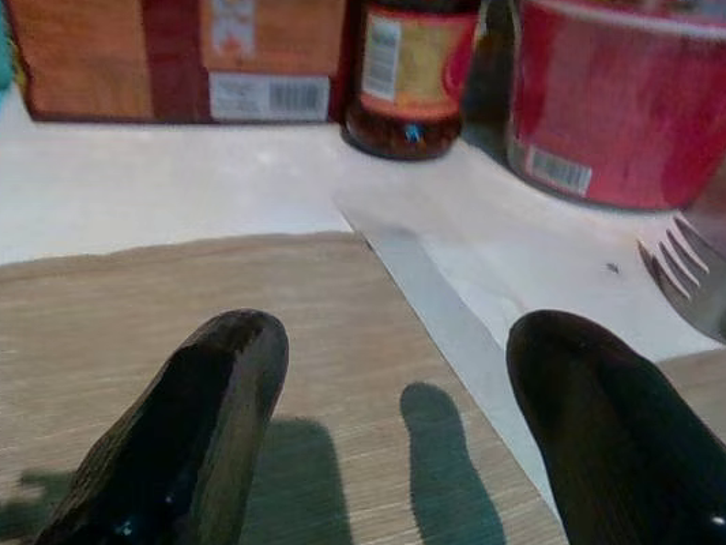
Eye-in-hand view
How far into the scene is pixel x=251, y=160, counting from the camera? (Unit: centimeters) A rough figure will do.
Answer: 28 centimeters
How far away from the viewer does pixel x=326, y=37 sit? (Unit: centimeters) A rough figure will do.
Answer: 29 centimeters
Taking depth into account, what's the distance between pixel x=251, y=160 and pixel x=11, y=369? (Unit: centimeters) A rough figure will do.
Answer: 16 centimeters
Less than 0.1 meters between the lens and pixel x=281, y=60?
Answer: no
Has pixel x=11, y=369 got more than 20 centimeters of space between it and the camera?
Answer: no
